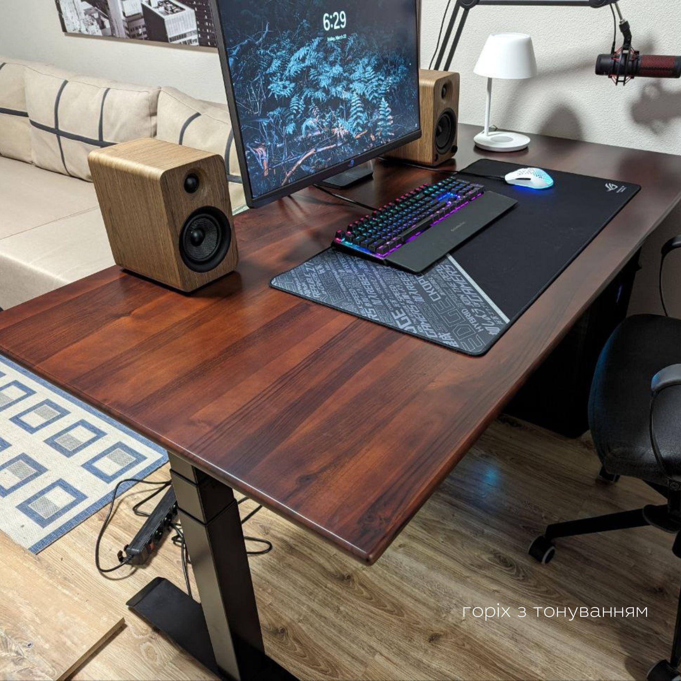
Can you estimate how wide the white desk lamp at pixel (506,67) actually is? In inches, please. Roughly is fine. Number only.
6
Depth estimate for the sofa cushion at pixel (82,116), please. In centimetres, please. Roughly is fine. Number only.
342
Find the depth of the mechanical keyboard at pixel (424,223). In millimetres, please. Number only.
2074
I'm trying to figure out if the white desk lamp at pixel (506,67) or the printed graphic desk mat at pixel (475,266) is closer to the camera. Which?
printed graphic desk mat
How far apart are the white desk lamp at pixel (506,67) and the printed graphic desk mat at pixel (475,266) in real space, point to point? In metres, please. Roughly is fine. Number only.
0.69
